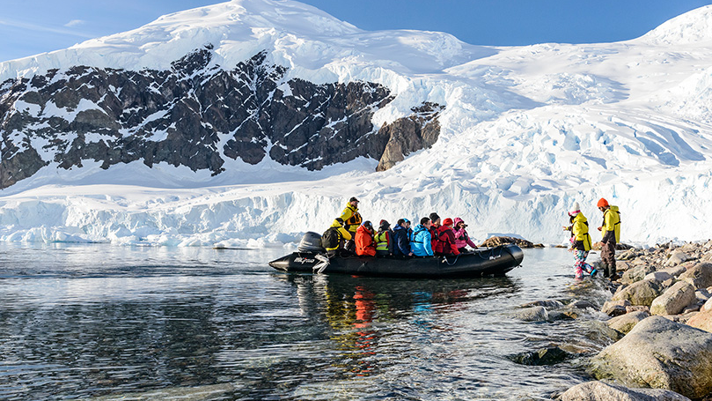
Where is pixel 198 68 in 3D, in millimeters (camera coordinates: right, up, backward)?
(-21580, 18082, -73448)

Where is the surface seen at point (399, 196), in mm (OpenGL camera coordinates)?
(2733, 280, -34085)

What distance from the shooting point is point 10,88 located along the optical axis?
69.4 m

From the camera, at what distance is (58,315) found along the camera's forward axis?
793 cm

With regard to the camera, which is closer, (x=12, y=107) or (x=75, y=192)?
(x=75, y=192)

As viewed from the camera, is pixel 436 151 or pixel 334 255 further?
pixel 436 151

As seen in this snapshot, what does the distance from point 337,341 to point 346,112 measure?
202 ft

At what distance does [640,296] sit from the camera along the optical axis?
8389 millimetres

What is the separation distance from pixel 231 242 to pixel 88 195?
22.9 meters

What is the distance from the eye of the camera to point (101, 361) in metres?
5.29

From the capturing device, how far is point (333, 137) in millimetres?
66563

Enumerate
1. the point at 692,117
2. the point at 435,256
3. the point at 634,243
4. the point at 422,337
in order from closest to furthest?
1. the point at 422,337
2. the point at 435,256
3. the point at 634,243
4. the point at 692,117

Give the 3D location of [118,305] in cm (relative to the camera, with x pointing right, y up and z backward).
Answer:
(-399, -176, -899)

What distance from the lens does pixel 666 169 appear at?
2885 cm

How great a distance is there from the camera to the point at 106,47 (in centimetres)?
7155

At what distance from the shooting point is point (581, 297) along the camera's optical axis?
9.79m

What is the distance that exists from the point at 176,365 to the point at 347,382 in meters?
1.74

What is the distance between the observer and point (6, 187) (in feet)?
204

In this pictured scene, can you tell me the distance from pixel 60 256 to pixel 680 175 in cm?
2681

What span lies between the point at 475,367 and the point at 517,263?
8951 millimetres

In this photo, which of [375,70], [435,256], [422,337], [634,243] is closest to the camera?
[422,337]

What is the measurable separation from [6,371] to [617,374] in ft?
18.0

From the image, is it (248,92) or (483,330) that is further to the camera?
(248,92)
